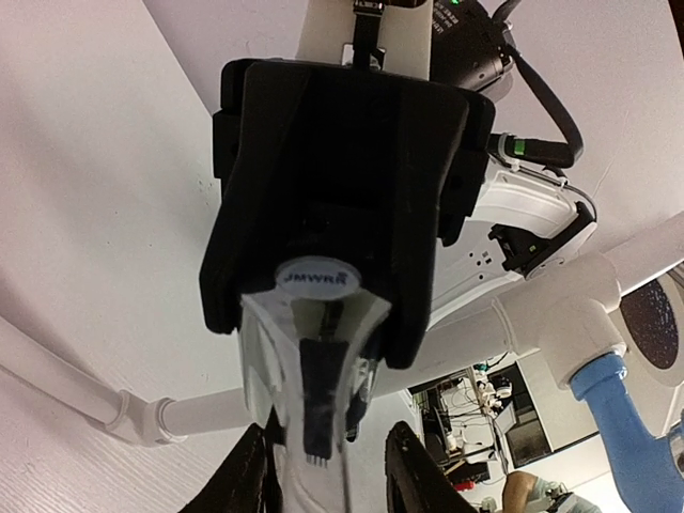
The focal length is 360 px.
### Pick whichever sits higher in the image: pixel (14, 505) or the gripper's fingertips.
the gripper's fingertips

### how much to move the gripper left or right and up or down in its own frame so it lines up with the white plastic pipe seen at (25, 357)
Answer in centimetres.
left 18.5, then down 3.9

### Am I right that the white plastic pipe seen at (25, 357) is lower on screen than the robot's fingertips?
no

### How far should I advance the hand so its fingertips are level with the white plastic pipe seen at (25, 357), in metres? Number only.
0.051

